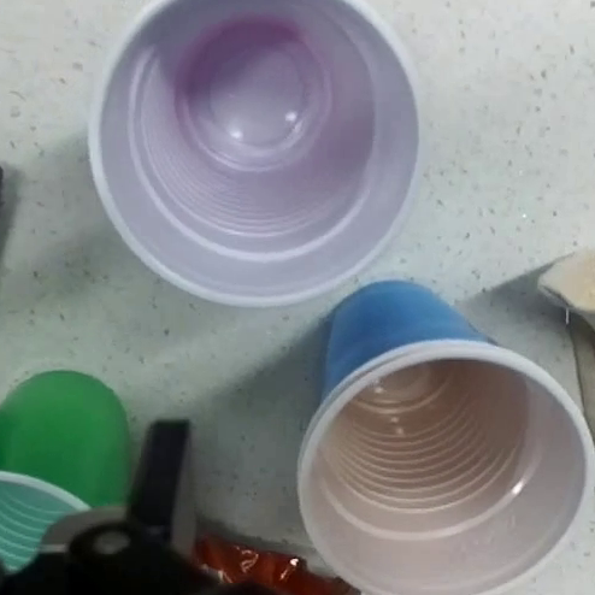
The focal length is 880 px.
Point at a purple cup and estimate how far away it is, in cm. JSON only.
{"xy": [253, 118], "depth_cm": 34.9}
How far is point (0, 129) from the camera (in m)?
0.35
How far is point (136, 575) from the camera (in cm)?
10.8
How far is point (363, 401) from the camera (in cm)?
37.2
